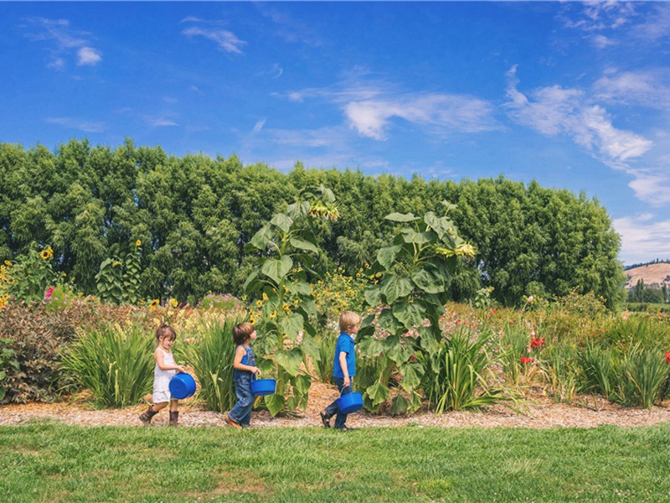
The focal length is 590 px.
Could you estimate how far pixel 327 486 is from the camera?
3857 mm

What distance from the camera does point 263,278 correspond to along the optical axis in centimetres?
615

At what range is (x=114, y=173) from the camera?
52.2 ft

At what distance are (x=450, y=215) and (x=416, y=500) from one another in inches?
549

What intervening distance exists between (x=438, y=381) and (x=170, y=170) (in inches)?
453

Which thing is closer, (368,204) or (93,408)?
(93,408)

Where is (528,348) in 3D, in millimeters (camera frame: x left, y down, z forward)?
(-2596, 1295, 7945)

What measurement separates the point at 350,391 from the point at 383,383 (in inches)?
24.6

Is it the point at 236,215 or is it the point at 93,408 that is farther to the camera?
the point at 236,215

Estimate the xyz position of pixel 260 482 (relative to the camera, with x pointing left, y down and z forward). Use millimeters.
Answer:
(492, 1533, 3943)

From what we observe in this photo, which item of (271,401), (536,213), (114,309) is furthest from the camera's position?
(536,213)

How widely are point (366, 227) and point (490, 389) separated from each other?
9.55 metres

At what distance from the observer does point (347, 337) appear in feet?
18.0

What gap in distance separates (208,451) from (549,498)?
8.09 ft

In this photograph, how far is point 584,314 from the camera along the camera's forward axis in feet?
36.8

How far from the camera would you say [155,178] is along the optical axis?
15.5 meters

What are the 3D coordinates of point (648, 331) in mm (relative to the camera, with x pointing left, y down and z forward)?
(-4269, 1089, 8078)

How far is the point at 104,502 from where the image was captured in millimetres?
3639

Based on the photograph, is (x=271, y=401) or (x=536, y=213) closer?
(x=271, y=401)

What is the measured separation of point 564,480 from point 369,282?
915 centimetres

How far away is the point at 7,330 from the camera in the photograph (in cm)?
679

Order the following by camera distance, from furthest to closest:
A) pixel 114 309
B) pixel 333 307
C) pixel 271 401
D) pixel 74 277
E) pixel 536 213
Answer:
pixel 536 213
pixel 74 277
pixel 333 307
pixel 114 309
pixel 271 401

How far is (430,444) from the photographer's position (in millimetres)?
4863
